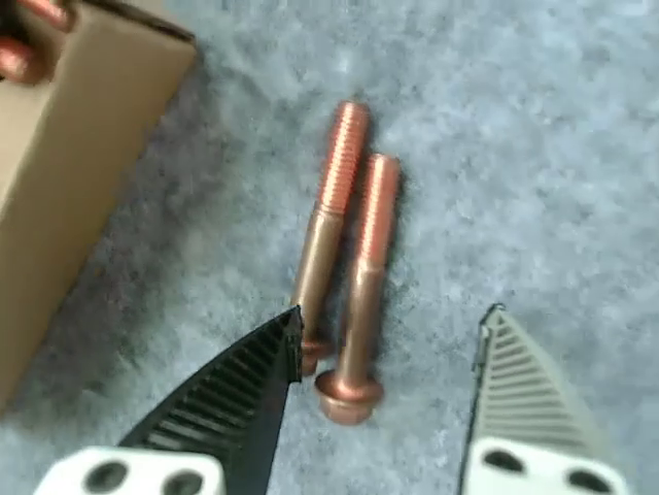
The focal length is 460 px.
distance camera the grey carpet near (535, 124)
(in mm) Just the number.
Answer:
119
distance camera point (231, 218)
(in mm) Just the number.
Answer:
135
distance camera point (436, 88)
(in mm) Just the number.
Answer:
120
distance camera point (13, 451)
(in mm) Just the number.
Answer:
168
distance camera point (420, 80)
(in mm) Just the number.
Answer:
120
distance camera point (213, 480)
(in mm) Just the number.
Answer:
71
